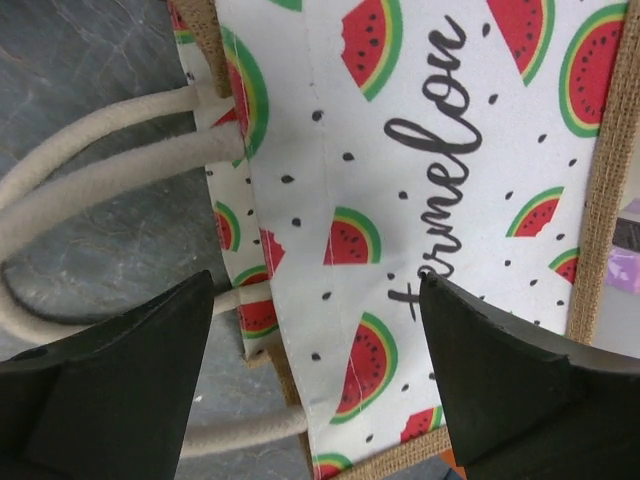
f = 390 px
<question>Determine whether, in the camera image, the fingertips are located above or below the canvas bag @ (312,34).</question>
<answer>below</answer>
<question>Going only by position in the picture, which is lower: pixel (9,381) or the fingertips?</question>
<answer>pixel (9,381)</answer>
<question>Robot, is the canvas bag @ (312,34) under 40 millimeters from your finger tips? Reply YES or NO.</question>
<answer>NO</answer>
